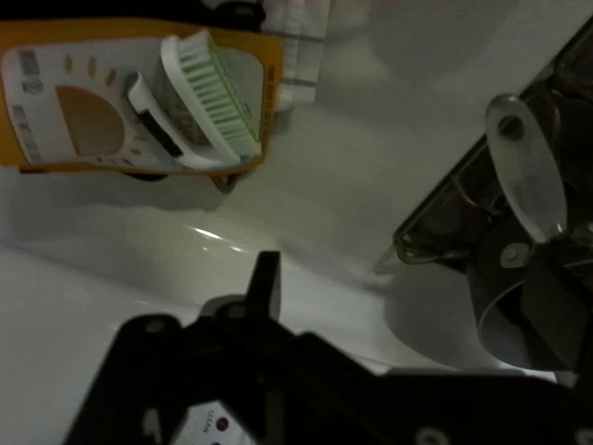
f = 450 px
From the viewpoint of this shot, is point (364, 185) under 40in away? Yes
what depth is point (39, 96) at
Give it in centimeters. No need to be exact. 29cm
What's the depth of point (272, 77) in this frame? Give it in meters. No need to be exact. 0.32m
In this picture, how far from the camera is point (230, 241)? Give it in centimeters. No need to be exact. 49cm
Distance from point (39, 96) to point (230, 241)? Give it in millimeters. 241mm
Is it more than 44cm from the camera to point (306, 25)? No
